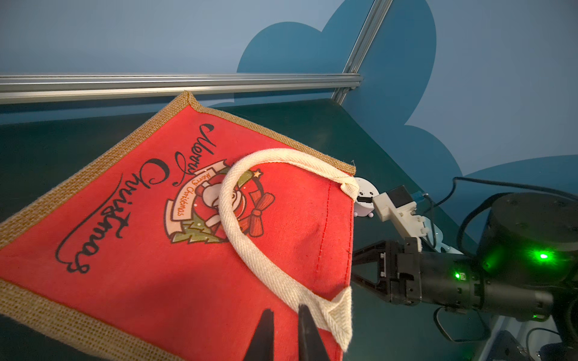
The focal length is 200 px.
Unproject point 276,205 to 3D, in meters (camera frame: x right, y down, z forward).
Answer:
(-0.010, 0.013, 0.218)

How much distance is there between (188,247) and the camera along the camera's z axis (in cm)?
17.7

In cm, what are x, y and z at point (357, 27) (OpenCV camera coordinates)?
(21.8, -47.4, 61.4)

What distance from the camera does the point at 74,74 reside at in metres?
0.353

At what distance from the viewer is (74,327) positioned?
128 millimetres

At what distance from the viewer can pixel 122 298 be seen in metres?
0.146

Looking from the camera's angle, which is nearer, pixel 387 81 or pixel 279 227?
pixel 279 227

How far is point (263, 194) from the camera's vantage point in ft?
0.736

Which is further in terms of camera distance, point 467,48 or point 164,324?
point 467,48

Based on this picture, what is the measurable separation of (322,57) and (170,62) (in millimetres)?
437

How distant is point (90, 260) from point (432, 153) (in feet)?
2.397

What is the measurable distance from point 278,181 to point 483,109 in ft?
1.801

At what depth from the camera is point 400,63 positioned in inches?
23.18

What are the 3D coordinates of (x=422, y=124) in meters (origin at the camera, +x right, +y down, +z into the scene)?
(0.395, -0.188, 0.583)

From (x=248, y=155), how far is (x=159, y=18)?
0.353 meters

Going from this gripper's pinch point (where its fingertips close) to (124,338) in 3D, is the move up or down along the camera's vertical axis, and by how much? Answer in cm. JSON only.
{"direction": "down", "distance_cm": 3.9}

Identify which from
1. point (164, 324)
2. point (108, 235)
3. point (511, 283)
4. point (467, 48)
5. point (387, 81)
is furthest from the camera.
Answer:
point (387, 81)

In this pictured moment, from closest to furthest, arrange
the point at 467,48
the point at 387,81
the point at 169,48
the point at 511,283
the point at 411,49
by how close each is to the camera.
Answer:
1. the point at 511,283
2. the point at 169,48
3. the point at 467,48
4. the point at 411,49
5. the point at 387,81

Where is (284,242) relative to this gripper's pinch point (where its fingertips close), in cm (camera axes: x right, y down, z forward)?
(-0.1, -0.6, 9.9)

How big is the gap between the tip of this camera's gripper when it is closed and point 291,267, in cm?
8.6

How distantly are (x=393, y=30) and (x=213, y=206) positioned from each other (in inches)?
27.46

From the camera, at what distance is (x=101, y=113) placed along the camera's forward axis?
1.339ft

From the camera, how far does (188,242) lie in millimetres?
180

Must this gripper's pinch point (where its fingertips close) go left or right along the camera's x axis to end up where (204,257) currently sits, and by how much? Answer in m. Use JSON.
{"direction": "left", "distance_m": 0.070}

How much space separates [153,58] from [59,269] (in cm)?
42.1

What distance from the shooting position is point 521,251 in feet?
0.584
